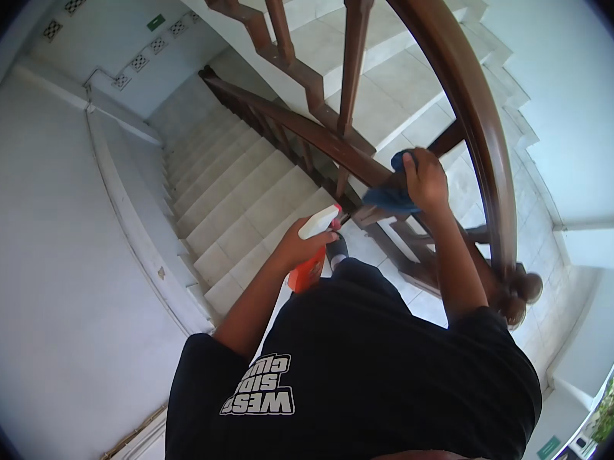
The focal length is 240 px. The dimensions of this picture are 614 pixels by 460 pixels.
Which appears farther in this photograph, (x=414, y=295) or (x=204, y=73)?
(x=204, y=73)

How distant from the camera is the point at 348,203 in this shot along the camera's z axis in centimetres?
156.3

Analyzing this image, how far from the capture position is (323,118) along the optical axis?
0.89 m

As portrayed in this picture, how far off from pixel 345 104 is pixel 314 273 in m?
0.51

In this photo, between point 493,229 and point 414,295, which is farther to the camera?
point 414,295

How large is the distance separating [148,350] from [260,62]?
163.3 centimetres

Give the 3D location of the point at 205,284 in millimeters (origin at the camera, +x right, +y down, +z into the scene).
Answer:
(-835, 447, 1776)

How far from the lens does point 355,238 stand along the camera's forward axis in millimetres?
1392

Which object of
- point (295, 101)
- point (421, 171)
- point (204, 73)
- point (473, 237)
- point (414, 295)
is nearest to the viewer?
point (421, 171)

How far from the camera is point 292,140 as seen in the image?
1754mm

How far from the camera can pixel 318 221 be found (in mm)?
431

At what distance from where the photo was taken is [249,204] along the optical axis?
6.445ft

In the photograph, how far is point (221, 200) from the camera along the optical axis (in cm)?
204.0

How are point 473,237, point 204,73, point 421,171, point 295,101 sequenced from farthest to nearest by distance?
point 204,73 > point 295,101 > point 473,237 > point 421,171

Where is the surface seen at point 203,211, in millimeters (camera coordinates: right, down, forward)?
(-978, -176, 2091)

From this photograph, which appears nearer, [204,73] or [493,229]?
[493,229]

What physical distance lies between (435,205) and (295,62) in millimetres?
703

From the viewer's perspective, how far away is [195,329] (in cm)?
136.8

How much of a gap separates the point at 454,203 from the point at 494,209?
874mm

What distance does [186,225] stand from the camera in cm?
207.3

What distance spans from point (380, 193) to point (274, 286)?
0.34m

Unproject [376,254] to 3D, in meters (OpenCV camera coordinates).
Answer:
(0.425, 0.150, 1.391)

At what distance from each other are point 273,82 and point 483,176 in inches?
35.96
